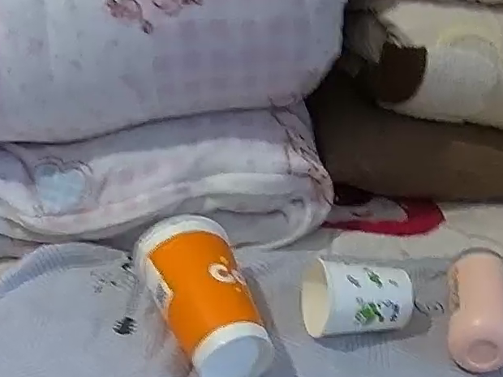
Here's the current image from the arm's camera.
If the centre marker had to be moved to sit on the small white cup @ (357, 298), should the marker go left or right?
Right
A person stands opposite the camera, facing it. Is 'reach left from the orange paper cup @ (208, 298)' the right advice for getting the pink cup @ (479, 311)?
Yes
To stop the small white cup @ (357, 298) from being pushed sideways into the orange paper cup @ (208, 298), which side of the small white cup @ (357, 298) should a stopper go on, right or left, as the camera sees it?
Left
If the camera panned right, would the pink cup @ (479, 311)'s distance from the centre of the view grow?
No
